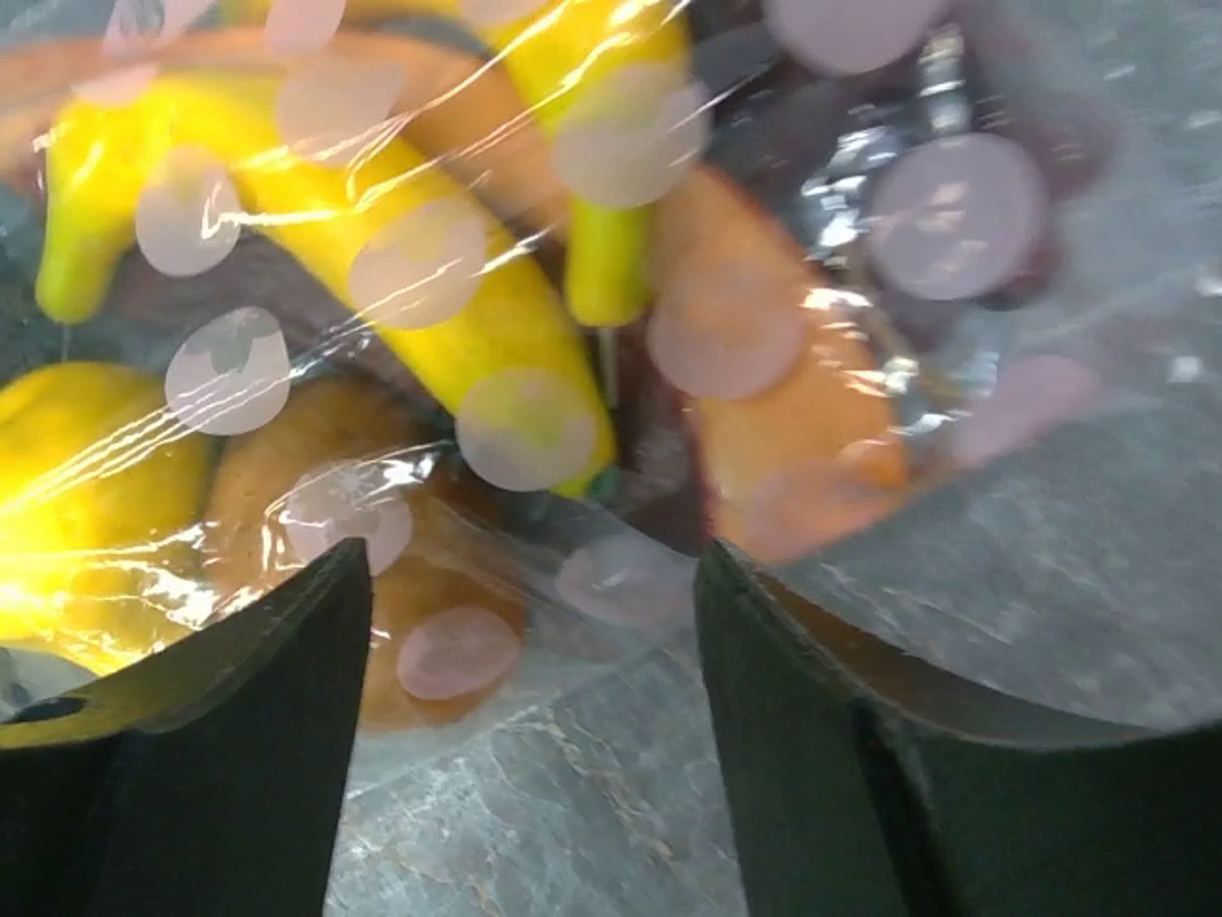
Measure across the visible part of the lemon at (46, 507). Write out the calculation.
True span ~ 6.4 cm
Edge pixels: (26, 647), (68, 364)
Span in the image = sqrt((68 - 26)**2 + (647 - 364)**2) = 286 px
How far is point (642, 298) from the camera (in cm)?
14.7
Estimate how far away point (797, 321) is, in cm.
14.6
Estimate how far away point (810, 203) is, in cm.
13.9
